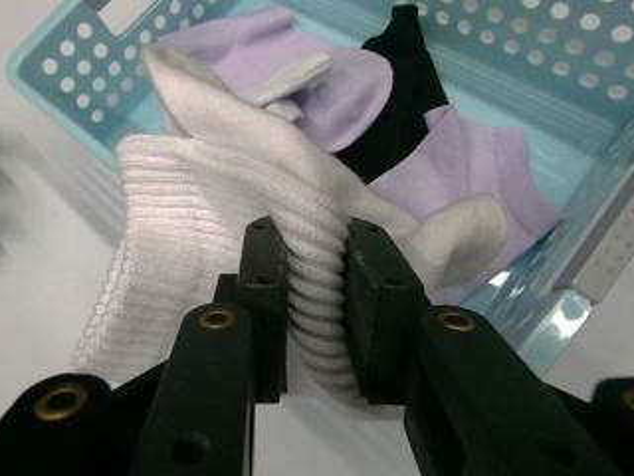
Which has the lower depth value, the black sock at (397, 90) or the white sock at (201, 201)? The white sock.
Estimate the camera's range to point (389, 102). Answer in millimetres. Around 246 millimetres.
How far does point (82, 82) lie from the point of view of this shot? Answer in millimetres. Around 258 millimetres.
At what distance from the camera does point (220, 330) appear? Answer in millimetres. Around 67 millimetres.
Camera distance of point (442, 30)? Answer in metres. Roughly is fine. Around 0.28 metres.
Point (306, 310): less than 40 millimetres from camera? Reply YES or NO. NO.
